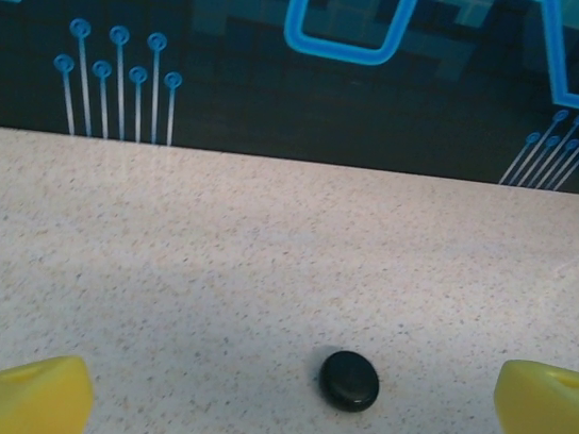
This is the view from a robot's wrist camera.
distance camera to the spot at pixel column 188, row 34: 43.3 centimetres.
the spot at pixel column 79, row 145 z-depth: 47.3 centimetres.
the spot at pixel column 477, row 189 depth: 62.3 centimetres.
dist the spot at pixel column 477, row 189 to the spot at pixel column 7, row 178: 60.3 centimetres.
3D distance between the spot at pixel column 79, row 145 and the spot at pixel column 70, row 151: 1.5 centimetres.
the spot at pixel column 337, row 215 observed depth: 49.7 centimetres.
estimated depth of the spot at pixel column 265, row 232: 44.5 centimetres.
